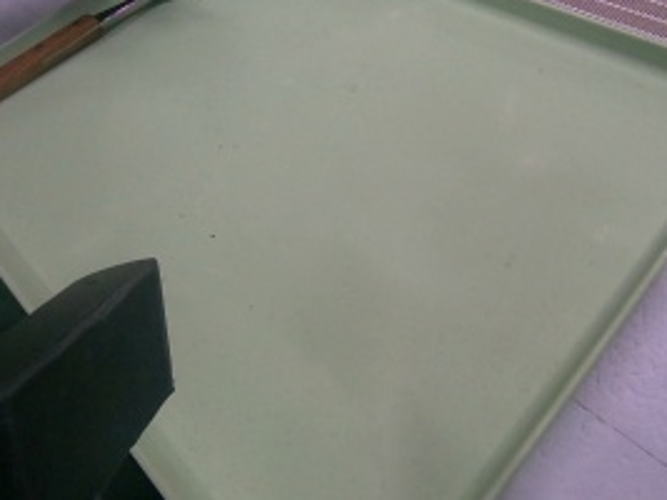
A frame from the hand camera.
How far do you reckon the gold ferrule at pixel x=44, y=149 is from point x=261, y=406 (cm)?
The camera can't see the gold ferrule from here.
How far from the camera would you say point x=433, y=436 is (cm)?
17.6 cm
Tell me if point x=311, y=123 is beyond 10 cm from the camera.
yes
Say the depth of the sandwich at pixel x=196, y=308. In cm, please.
This photo doesn't show any sandwich.
